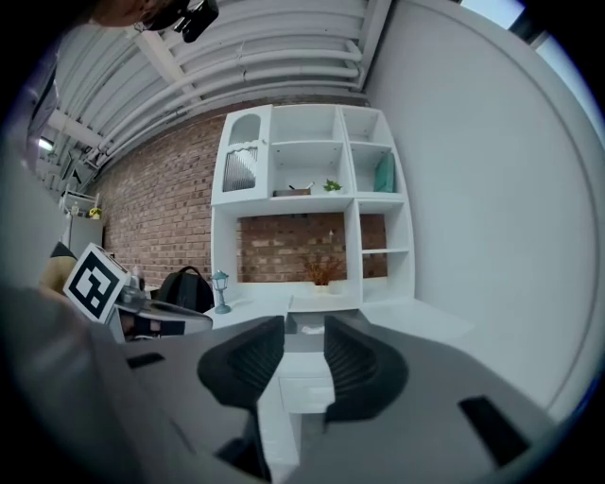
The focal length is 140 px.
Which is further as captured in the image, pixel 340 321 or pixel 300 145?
pixel 300 145

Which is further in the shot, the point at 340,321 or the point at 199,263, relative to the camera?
the point at 199,263

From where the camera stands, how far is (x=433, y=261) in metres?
0.54

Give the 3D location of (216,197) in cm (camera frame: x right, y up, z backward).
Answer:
(-42.8, 23.4, -62.1)

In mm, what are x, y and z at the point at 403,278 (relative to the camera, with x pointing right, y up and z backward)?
(525, -180, -658)

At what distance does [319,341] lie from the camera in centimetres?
31.1

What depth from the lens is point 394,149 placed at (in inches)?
25.26

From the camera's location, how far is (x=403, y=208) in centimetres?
63.6

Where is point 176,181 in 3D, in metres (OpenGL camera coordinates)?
(-1.127, 0.553, -0.951)

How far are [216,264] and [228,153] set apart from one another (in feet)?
1.93

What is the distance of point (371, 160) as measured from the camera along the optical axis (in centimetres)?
76.8

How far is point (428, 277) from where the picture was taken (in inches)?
22.25

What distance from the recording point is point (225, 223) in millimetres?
737

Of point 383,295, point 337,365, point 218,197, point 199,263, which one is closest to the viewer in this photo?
point 337,365

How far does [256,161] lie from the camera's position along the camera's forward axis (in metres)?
0.63

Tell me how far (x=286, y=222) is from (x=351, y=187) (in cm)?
47.1

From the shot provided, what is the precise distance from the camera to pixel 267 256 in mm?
924

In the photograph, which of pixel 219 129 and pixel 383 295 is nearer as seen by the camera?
pixel 383 295

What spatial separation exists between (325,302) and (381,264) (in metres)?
0.64

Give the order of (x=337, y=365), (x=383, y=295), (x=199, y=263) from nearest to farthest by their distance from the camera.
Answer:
(x=337, y=365), (x=383, y=295), (x=199, y=263)

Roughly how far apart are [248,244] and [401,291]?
0.98m

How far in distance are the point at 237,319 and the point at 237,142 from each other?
2.878 ft

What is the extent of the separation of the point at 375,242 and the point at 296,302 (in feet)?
2.26
